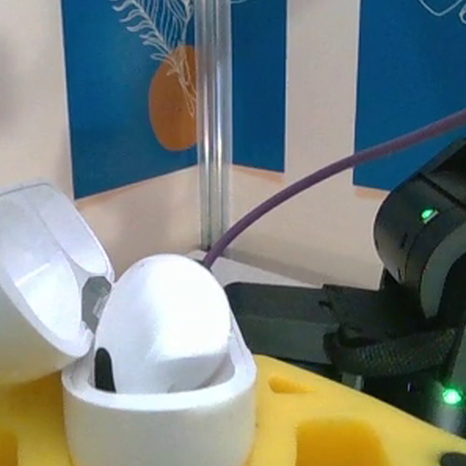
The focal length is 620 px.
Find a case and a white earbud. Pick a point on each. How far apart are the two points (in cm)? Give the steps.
Case: pixel (162, 438), depth ≈ 5.7 cm
White earbud: pixel (162, 322), depth ≈ 6.9 cm
Offset across the image ≈ 0.8 cm
Depth offset = 6.9 - 5.7 = 1.2 cm
Distance = sqrt(offset across the image^2 + depth offset^2) = sqrt(0.8^2 + 1.2^2) = 1.4 cm
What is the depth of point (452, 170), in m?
0.265
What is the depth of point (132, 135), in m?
0.883
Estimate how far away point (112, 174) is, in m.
0.865
